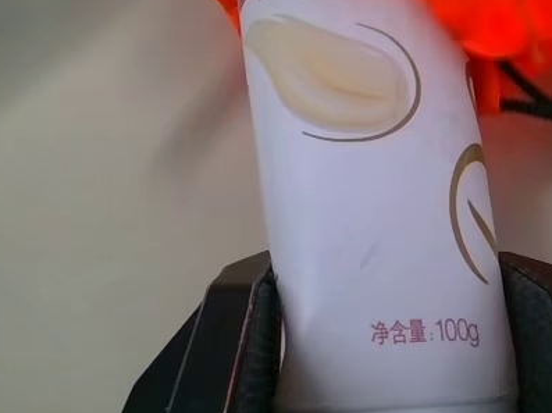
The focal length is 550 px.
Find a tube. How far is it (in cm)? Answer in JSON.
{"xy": [366, 255], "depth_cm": 8.1}
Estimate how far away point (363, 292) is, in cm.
7.9
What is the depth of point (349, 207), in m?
0.084
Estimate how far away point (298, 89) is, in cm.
9.4
